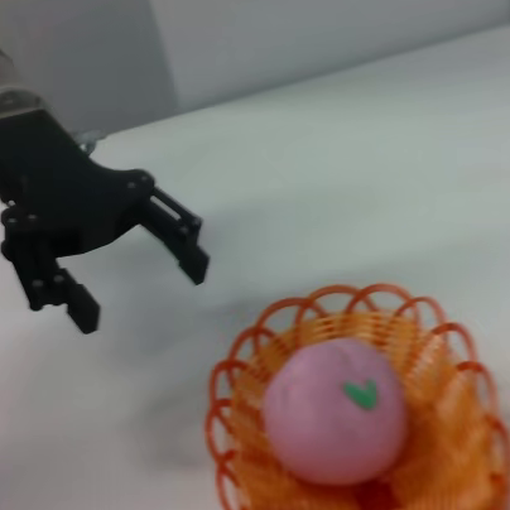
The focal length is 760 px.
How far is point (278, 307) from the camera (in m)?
0.405
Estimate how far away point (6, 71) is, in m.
0.443
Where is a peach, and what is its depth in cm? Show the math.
Position in the image: (333, 414)
Opposite edges: (320, 342), (349, 484)
Size in the image = √((349 − 320)² + (484 − 342)²) = 145 px
Physical size ≈ 5.9 cm
Distance = focal length × physical size ÷ size in the image = 760 × 5.9 ÷ 145 = 30.9 cm
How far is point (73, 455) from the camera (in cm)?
39.6
